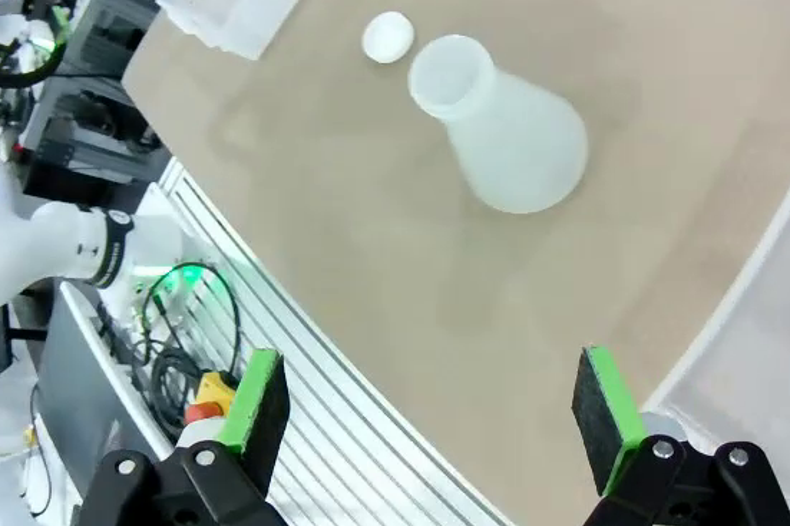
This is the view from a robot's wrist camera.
**Can the hand, opened 40 millimeters, get around the small white round stopper at (386, 35)? Return a boolean.**
false

